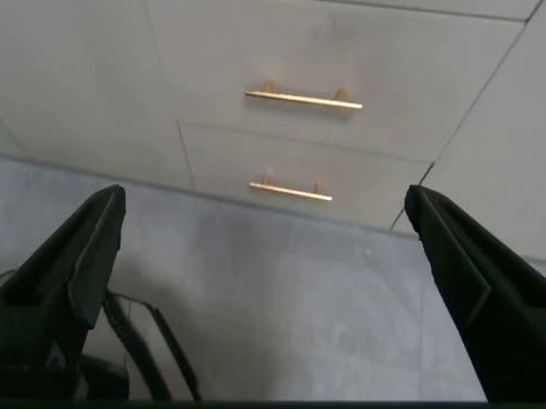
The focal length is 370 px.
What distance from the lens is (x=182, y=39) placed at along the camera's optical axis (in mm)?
453

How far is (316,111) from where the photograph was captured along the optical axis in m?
0.517

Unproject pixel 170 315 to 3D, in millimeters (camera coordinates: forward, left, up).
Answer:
(773, 219, -234)

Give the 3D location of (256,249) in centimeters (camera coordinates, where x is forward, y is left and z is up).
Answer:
(83.9, 3.9, -10.1)

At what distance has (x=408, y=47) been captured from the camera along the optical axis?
0.410 meters

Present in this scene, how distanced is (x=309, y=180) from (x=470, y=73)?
30.0 cm

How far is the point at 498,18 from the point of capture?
1.212ft

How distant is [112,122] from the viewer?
633 millimetres

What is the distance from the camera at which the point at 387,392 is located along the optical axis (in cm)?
71.8

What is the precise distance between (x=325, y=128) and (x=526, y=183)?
298mm

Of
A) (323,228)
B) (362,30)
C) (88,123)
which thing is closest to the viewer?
(362,30)

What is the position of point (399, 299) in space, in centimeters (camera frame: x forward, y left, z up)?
(79.9, -26.0, -19.7)

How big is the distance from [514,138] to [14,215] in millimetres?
1026

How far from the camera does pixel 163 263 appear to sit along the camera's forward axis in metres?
0.822

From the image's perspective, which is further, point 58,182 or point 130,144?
point 58,182

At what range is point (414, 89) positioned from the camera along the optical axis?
1.493 ft

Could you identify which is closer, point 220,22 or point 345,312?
point 220,22

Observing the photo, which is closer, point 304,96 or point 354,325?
point 304,96

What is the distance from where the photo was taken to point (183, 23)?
0.433 meters

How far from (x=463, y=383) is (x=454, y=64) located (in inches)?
23.64

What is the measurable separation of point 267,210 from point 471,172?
0.442 metres

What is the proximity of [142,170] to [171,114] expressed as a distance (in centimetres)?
22.2

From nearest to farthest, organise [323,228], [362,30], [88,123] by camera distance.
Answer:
1. [362,30]
2. [88,123]
3. [323,228]
